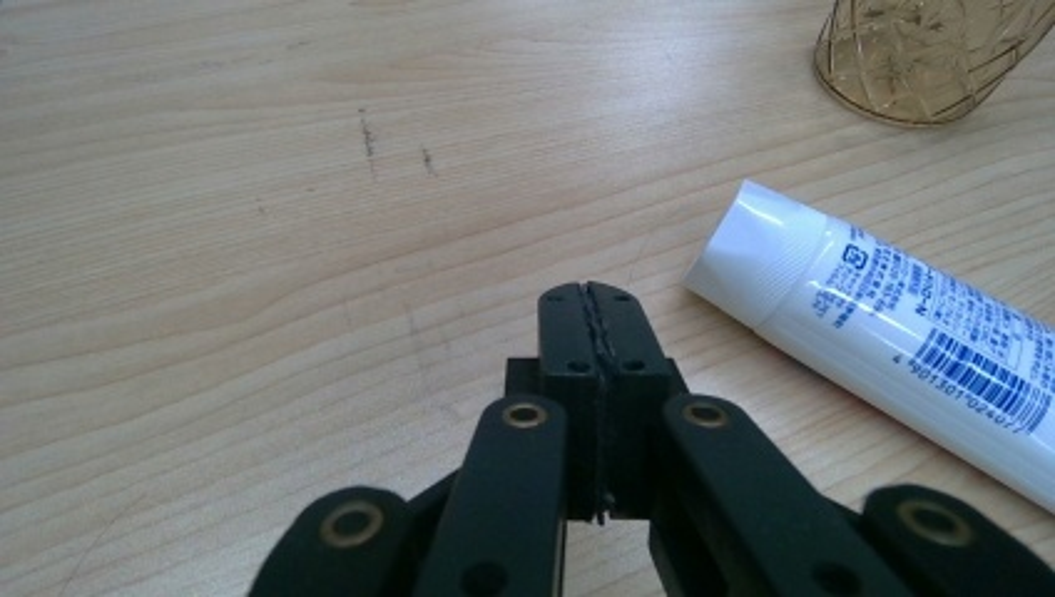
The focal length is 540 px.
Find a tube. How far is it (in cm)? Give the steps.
Position in the image: (899, 337)
Opposite edges: (866, 401), (941, 275)
Apparent span = √((941 - 866)² + (401 - 275)²) = 147 px
Physical span ≈ 3.9 cm
Depth = focal length · physical span / apparent span = 540 · 3.9 / 147 = 14.3 cm
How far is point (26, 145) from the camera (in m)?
0.210
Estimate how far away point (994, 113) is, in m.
0.230
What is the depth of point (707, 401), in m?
0.076
